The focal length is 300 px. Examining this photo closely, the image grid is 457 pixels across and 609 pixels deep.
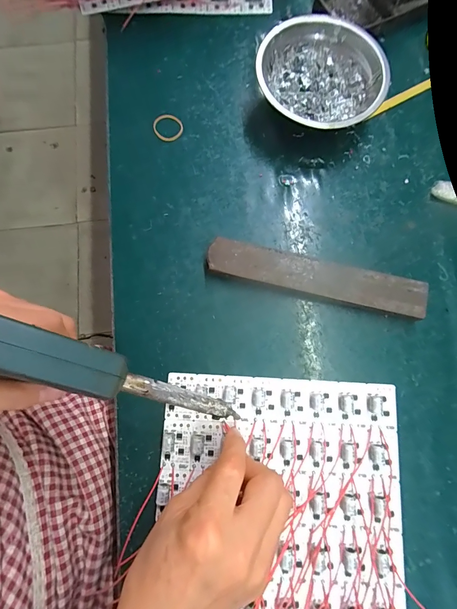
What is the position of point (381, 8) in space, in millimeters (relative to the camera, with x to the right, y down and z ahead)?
(172, -334, 344)

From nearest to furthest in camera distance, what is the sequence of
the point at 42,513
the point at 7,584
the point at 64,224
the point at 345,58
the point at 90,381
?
the point at 90,381
the point at 7,584
the point at 42,513
the point at 345,58
the point at 64,224

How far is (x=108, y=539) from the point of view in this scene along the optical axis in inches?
11.41

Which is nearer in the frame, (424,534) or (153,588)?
(153,588)

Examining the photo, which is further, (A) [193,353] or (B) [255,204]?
(B) [255,204]

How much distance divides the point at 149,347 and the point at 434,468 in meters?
0.271

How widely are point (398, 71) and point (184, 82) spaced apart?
0.236m

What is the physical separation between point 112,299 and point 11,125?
1.322 meters

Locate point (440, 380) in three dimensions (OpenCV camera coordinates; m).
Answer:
(0.193, 0.070, 0.277)

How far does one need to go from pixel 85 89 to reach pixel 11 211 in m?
0.520

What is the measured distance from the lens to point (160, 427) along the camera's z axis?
265 mm

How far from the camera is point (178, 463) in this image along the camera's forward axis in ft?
0.852

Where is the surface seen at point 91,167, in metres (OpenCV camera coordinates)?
(-0.492, -0.494, 1.097)

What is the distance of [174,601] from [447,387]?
0.882 ft

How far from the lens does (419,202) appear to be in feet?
1.018

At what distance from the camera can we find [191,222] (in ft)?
0.987

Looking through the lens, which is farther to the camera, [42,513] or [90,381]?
[42,513]

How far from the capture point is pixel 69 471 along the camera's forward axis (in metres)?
0.307

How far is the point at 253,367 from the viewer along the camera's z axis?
0.906ft

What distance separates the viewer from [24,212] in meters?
1.103

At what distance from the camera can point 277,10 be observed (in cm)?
35.0

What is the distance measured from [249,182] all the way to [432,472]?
0.315m

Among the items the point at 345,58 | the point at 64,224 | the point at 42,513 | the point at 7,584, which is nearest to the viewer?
the point at 7,584
